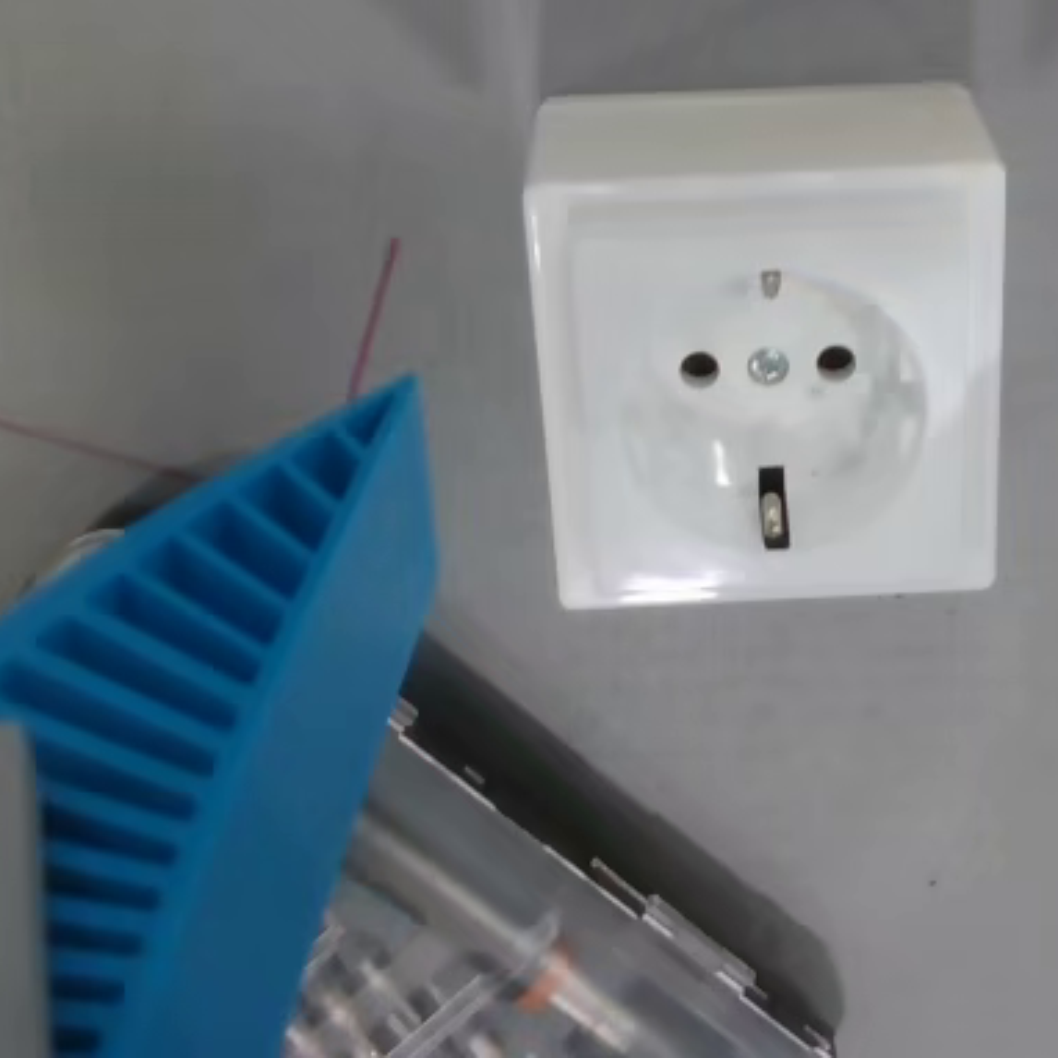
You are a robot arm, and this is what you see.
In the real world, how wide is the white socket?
0.059 m.
